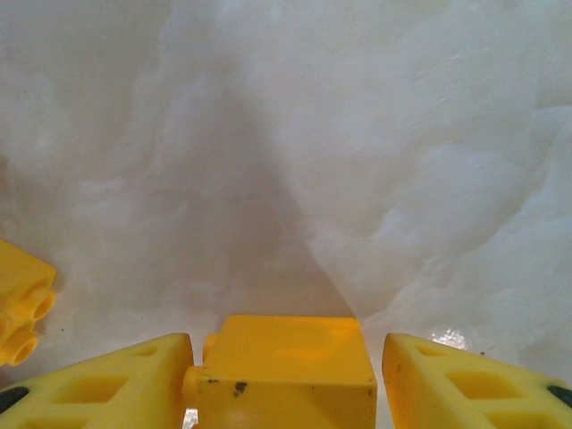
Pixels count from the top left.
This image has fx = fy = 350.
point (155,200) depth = 10 cm
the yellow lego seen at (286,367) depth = 8 cm
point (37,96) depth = 10 cm
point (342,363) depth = 8 cm
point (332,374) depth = 7 cm
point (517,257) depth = 10 cm
